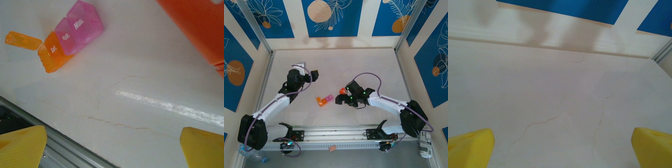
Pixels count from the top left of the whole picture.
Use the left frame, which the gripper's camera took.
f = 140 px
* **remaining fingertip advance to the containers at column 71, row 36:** 99 millimeters
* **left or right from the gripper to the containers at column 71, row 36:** left
